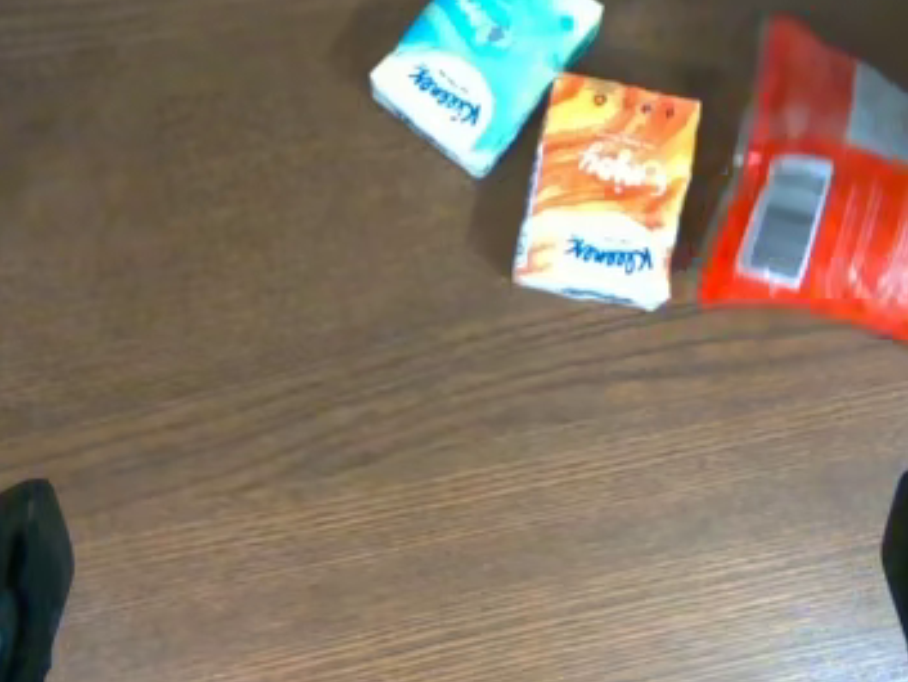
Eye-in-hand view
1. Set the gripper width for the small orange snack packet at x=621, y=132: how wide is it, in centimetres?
Around 5.1 cm.
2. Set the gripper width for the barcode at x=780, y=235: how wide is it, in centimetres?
Around 2.1 cm.
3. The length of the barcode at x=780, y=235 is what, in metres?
Around 0.044 m.
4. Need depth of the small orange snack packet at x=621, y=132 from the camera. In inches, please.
Around 11.5 in.
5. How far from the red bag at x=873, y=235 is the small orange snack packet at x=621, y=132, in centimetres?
Around 9.2 cm.
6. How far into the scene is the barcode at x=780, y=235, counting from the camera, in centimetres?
Around 28.6 cm.
